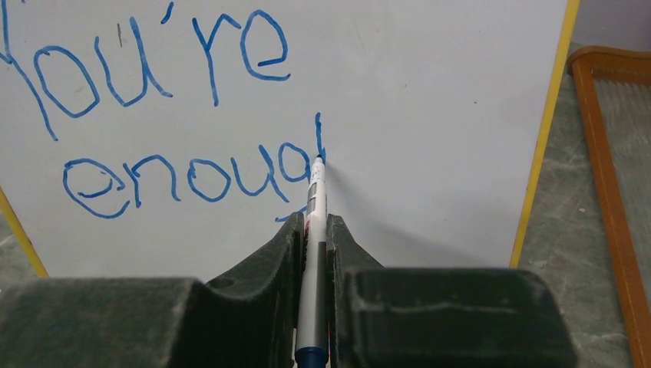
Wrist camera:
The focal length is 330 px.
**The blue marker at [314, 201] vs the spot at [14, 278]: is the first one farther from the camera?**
no

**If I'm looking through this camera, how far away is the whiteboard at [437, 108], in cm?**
19.3

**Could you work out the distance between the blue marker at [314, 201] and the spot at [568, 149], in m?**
0.364

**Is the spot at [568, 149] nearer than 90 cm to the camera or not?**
yes

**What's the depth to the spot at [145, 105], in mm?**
188

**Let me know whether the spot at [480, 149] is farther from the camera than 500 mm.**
no

